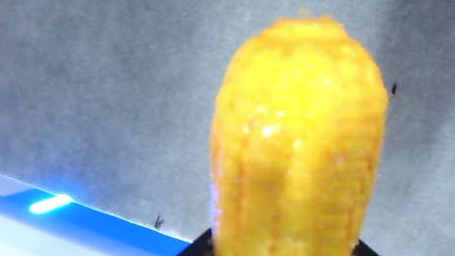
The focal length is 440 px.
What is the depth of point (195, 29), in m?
0.255
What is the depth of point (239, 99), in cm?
9.4
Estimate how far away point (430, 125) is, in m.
0.254
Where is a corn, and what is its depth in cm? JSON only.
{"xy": [298, 126], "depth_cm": 9.1}
